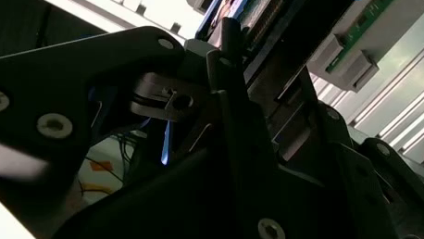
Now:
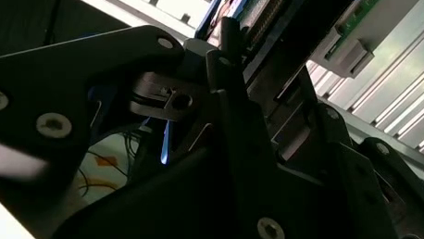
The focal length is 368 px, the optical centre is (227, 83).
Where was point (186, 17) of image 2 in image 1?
[176, 26]
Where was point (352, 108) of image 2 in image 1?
[354, 122]
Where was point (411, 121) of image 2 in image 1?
[418, 135]
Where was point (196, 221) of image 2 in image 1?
on the gripper
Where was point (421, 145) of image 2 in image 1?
out of view
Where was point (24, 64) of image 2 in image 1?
on the gripper
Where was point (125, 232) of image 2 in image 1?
on the gripper
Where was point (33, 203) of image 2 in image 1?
on the gripper
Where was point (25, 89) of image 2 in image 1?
on the gripper
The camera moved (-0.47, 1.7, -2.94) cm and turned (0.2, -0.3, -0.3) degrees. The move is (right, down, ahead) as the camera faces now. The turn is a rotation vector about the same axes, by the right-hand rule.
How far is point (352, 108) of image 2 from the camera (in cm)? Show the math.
In image 1: (354, 122)
Lens distortion: small
With the camera's turn undone = (354, 122) rotated by (-0.2, 0.3, 0.3) degrees = (356, 124)
Disparity in y = 124 - 108 = 16 px
Pixels from centre = 124 - 83 = 41 px
Depth = (focal length * move down - pixels from centre * move ahead) / disparity = (368 * 1.7 - 41 * (-2.94)) / 16 = (625.6 - (-120.54)) / 16 = 746.14 / 16 = 46.6 cm
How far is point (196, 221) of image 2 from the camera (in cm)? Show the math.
In image 1: it moves with the camera, so can't triangulate
Estimated depth ≈ 7.0 cm
